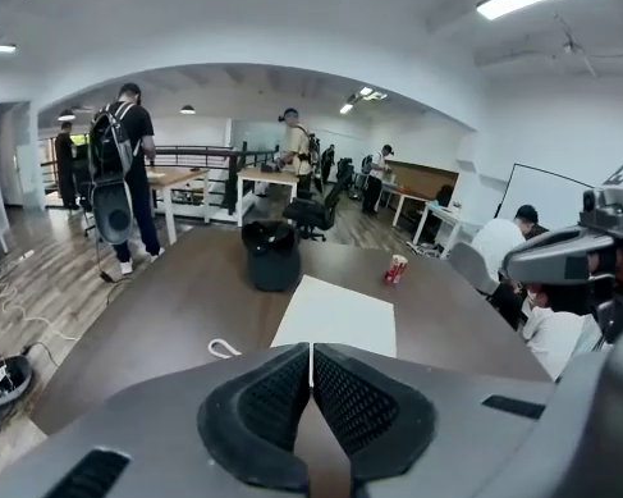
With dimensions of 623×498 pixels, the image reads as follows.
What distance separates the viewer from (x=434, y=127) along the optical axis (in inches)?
136.95

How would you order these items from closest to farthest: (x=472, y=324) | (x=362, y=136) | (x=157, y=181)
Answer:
(x=472, y=324)
(x=157, y=181)
(x=362, y=136)

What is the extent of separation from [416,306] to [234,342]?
0.496 m

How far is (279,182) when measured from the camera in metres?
2.349

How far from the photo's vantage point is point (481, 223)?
7.911 feet

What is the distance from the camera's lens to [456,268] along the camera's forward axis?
130.3cm

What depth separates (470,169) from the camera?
2.564 metres

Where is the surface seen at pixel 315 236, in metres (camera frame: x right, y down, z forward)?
(0.053, -0.176, 2.635)

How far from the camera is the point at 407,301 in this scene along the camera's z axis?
1.772ft

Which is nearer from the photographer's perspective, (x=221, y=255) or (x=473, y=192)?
(x=221, y=255)

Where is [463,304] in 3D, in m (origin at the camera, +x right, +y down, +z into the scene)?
(0.532, 0.193, 0.563)

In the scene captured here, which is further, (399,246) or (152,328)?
(399,246)

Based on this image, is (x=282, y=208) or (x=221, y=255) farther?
(x=282, y=208)

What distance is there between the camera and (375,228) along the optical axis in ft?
11.805

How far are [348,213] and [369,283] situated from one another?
3.791 meters

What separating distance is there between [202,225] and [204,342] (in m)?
2.547

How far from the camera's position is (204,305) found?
40.6cm

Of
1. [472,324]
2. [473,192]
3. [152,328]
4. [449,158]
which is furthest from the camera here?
[449,158]

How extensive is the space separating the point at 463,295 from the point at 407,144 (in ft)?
17.232

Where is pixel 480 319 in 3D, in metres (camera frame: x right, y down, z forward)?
(0.551, 0.230, 0.494)

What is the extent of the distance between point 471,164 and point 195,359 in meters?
3.825

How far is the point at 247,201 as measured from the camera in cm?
338.0

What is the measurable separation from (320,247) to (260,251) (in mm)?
247
